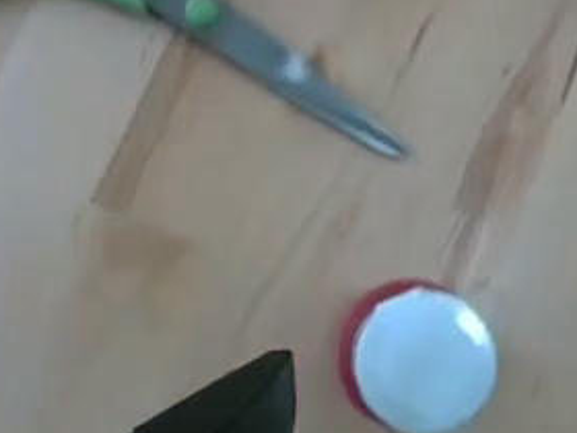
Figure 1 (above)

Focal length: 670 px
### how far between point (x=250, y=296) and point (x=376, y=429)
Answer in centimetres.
About 6.1 centimetres.

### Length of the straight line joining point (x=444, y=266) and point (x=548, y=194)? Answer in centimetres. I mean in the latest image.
About 4.6 centimetres.

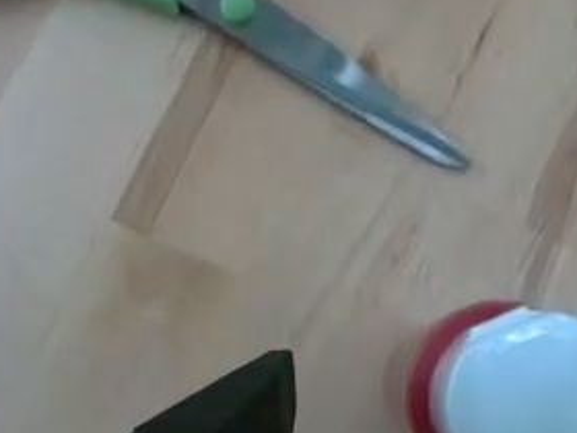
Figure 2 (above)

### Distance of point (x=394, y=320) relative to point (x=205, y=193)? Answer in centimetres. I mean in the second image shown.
About 6.6 centimetres.

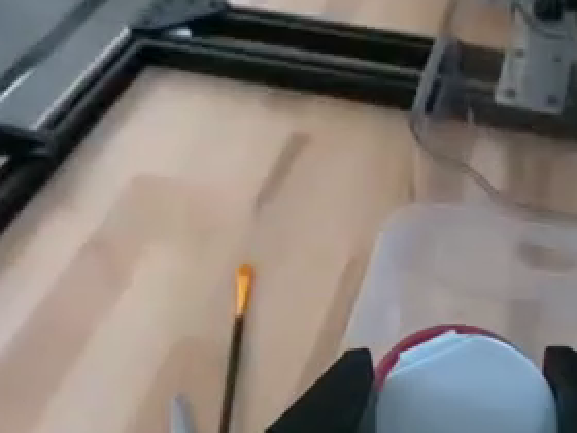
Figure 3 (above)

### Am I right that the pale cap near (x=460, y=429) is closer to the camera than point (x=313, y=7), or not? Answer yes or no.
Yes.

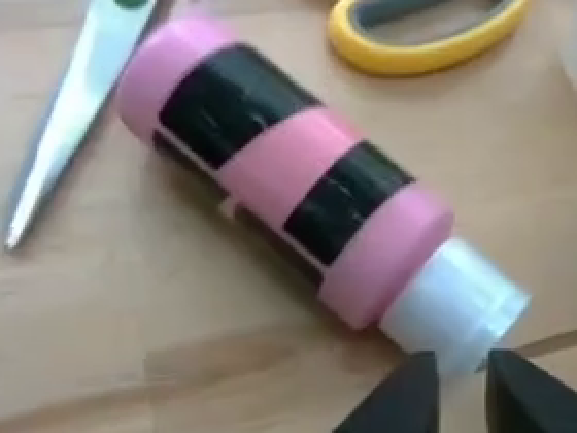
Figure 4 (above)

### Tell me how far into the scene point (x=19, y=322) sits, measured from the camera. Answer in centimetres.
About 15.3 centimetres.

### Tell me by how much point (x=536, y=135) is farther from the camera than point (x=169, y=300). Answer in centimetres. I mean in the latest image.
About 3.4 centimetres.

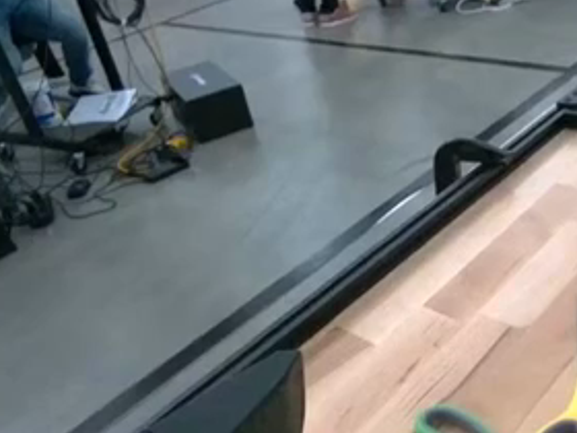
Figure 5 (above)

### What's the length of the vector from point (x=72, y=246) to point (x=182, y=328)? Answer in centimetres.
About 87.3 centimetres.

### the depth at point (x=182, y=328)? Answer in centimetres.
About 214.5 centimetres.

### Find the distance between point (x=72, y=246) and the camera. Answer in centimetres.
About 281.6 centimetres.

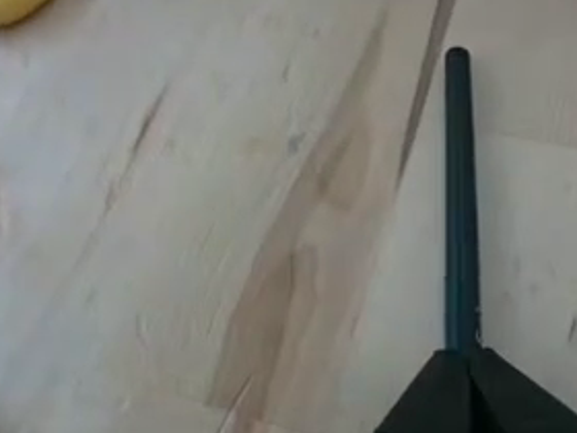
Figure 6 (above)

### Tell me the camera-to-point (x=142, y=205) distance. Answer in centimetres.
About 14.7 centimetres.

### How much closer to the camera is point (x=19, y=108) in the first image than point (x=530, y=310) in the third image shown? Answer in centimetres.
13.4 centimetres.

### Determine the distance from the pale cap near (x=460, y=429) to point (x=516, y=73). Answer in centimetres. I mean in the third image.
About 42.7 centimetres.

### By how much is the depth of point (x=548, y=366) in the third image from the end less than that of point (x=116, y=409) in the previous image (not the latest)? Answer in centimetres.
173.1 centimetres.

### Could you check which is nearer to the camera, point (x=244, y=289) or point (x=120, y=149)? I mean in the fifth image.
Point (x=244, y=289).

